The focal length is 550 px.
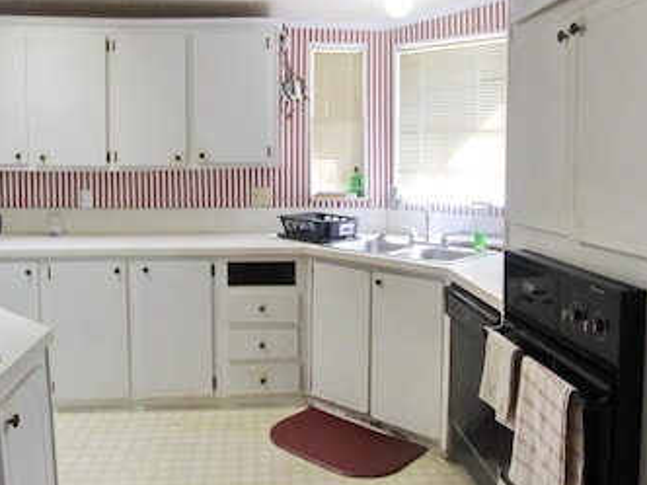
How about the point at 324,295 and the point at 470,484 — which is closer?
the point at 470,484

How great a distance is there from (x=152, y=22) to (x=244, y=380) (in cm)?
220

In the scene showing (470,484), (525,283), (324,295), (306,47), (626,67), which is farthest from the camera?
(306,47)

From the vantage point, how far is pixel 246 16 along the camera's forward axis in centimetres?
341

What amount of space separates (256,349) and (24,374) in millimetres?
1723

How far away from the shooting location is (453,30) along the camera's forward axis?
3.24 meters

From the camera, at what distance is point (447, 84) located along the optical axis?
334 cm

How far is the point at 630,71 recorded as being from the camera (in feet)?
3.83

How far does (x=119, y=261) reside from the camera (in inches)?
122

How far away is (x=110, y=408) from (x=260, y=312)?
3.35 ft

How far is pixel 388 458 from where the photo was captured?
2713 millimetres

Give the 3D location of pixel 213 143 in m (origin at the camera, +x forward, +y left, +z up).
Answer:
(3.32, 0.68, 0.62)

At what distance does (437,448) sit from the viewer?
8.99 feet

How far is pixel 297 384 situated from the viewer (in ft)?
10.7

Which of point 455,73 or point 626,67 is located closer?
point 626,67

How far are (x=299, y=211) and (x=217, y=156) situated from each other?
2.33ft

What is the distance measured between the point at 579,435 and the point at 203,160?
102 inches

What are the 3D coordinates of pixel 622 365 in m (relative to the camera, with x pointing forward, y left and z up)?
(1.23, -0.66, -0.26)

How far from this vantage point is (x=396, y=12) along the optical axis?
2796 mm

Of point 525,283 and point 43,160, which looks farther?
point 43,160

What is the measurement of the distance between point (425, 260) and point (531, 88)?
4.33 ft

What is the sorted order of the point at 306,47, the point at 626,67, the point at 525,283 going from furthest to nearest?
the point at 306,47 → the point at 525,283 → the point at 626,67

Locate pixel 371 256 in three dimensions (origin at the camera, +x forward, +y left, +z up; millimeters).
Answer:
(2810, -243, -58)
